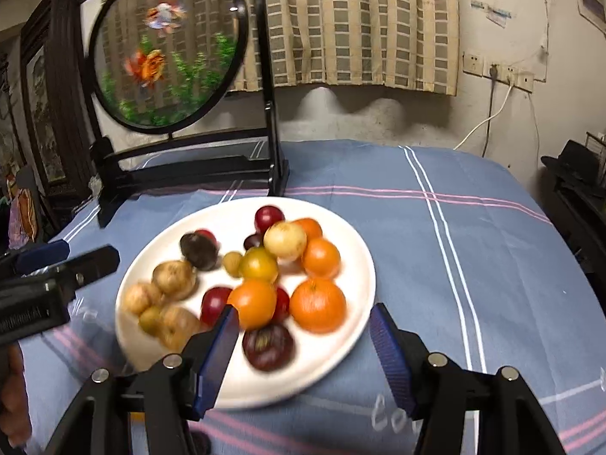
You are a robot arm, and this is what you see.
### To switch this shot from landscape to portrait, suppose you rotate it a quarter turn to the right, clockwise. Would the round goldfish screen at pixel [168, 48] then sit below or above the pale yellow fruit at pixel [286, 241]?
(a) above
(b) below
(a)

### Suppose something hits the pale yellow fruit at pixel [286, 241] on the side next to the round goldfish screen at pixel [168, 48]. Does the pale yellow fruit at pixel [286, 241] move right or left in the image?
(a) left
(b) right
(b)

### Would a stick that only spans the distance from the camera to the dark mangosteen at pixel [200, 250] be long enough to touch the small dark fruit at pixel [201, 444] from the camera?
(a) no
(b) yes
(b)

### Which half, top or bottom, does the small dark fruit at pixel [201, 444] occupy after the frame is given a three-quarter turn anticlockwise?
(a) top
(b) bottom
(a)

